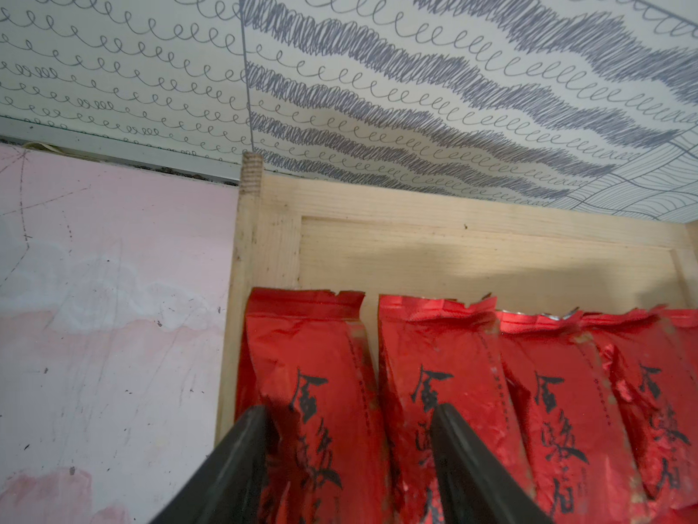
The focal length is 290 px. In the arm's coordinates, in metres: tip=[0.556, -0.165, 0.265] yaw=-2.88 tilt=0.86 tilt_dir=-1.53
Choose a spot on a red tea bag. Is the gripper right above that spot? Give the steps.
Red tea bag: at (438, 353)
Spot straight below the gripper: (350, 421)
Error right in the image: about 0.033 m
Error up in the image: about 0.020 m
Image right, in the arm's axes = (cos(yaw), sin(yaw)) = (cos(-2.88), sin(-2.88)) = (-0.966, -0.259)
Image up, in the arm's axes = (-sin(yaw), cos(yaw)) = (0.259, -0.966)
Move = error right * image right + error up * image up = 0.033 * (-0.966, -0.259) + 0.020 * (0.259, -0.966) = (-0.027, -0.028) m
Goal = tip + move = (0.556, -0.165) + (-0.027, -0.028) = (0.529, -0.193) m
Distance to move = sqrt((-0.027)^2 + (-0.028)^2) = 0.039 m
Lined up (within 0.02 m)? 0.039 >= 0.02, so no
